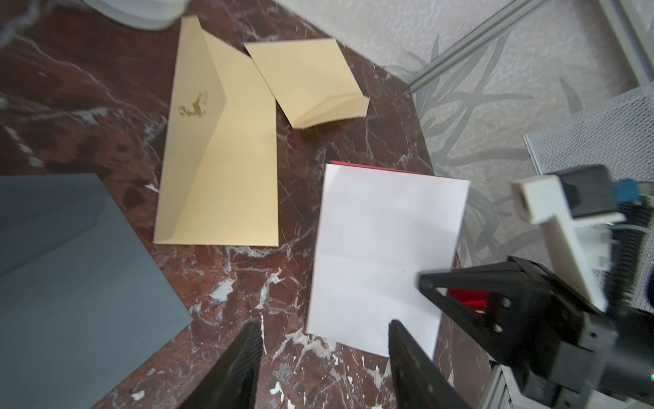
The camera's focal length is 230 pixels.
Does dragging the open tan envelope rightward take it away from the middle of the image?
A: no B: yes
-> A
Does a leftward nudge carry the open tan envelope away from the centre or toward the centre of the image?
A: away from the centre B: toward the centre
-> A
